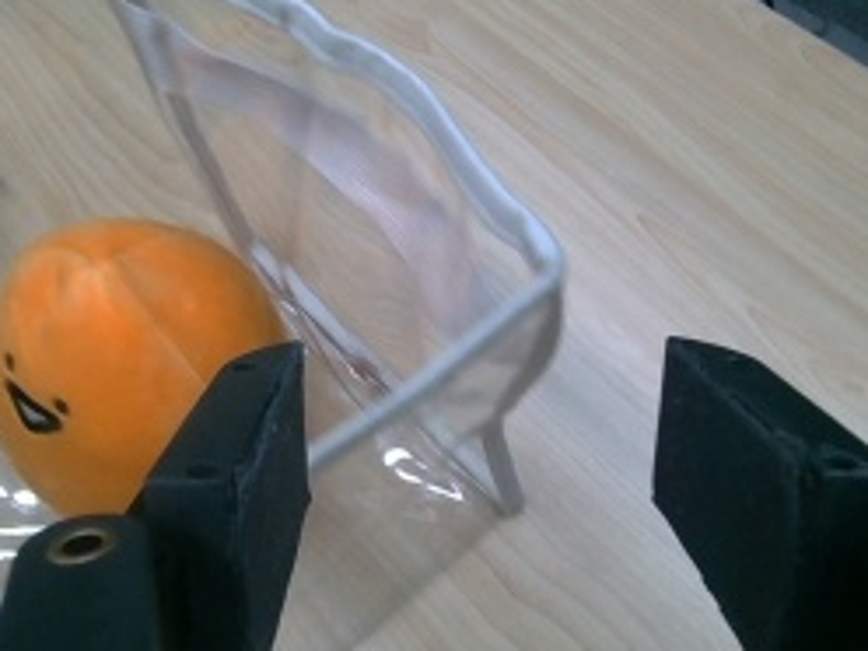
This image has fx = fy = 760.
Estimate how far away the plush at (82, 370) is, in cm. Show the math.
Actual size ≈ 10.0 cm
Edge pixels: (8, 452), (204, 238)
Size in pixels = √((204 − 8)² + (452 − 238)²) = 290 px
Distance from the camera = focal length × actual size ÷ size in pixels = 760 × 10.0 ÷ 290 = 26.2 cm
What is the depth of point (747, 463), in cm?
8.1
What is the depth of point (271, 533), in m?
0.081
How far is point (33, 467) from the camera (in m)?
0.263
